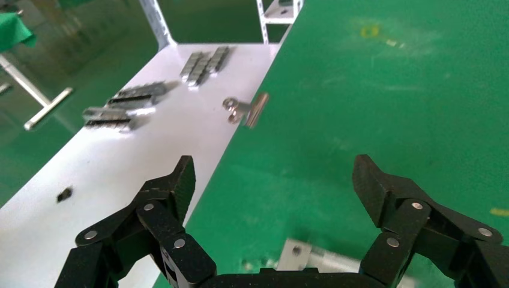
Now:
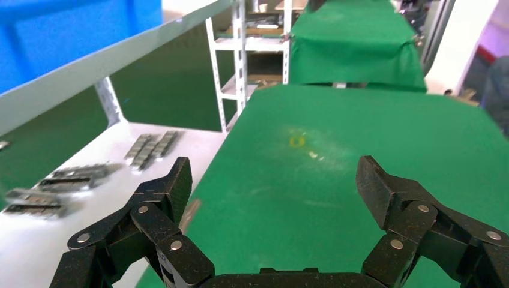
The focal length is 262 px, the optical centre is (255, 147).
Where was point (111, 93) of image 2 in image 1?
[157, 11]
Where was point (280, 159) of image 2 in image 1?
[352, 50]
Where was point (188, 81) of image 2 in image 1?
[226, 14]
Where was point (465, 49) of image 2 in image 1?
out of view
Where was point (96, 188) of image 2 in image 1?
[158, 104]
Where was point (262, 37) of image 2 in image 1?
out of view
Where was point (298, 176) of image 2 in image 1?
[375, 64]
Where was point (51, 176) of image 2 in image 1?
[117, 96]
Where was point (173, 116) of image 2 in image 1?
hidden
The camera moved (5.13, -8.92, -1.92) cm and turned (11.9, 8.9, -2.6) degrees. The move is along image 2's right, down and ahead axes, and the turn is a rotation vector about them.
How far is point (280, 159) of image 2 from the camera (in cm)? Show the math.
In image 1: (352, 50)
Lens distortion: small
Corrected for the turn = (352, 50) rotated by (-11.9, -8.9, 2.6) degrees = (307, 114)
Parallax in y = 114 - 159 = -45 px
Pixels from centre = 114 - 147 = -33 px
Depth = (focal length * move down - pixels from centre * move ahead) / parallax = (262 * (-8.92) - (-33) * (-1.92)) / (-45) = (-2337.04 - 63.36) / (-45) = -2400.4 / (-45) = 53.3 cm
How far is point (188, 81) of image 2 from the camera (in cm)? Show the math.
In image 1: (226, 14)
Lens distortion: small
Corrected for the turn = (226, 14) rotated by (-11.9, -8.9, 2.6) degrees = (192, 72)
Parallax in y = 72 - 81 = -9 px, too small to triangulate
Depth by eye ≈ 265.9 cm
